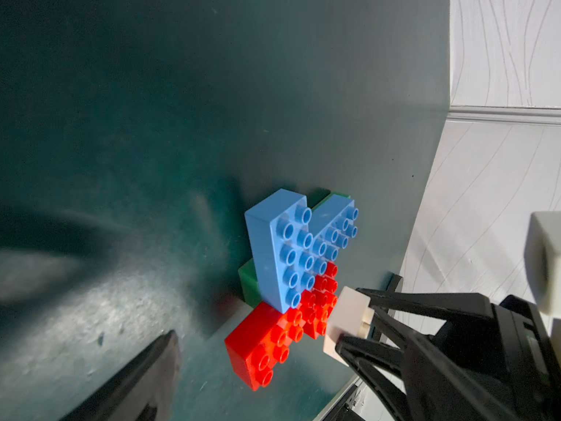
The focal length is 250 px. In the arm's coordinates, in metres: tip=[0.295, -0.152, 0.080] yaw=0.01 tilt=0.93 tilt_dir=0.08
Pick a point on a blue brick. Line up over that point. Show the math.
Blue brick: at (277, 220)
Where the gripper would land: (190, 280)
Offset right in the image ≈ 0.033 m
Offset up in the image ≈ 0.031 m
Image right, in the arm's axes = (cos(yaw), sin(yaw)) = (cos(0.01), sin(0.01)) = (1.000, 0.010)
Image up, in the arm's axes = (-sin(yaw), cos(yaw)) = (-0.010, 1.000)
Move = offset right × image right + offset up × image up = 0.033 × (1.000, 0.010) + 0.031 × (-0.010, 1.000) = (0.033, 0.031) m
Goal = tip + move = (0.295, -0.152) + (0.033, 0.031) = (0.328, -0.121) m
Distance to move = √(0.033² + 0.031²) = 0.045 m
Lined up before moving (within 0.02 m)? 0.045 ≥ 0.02, so no
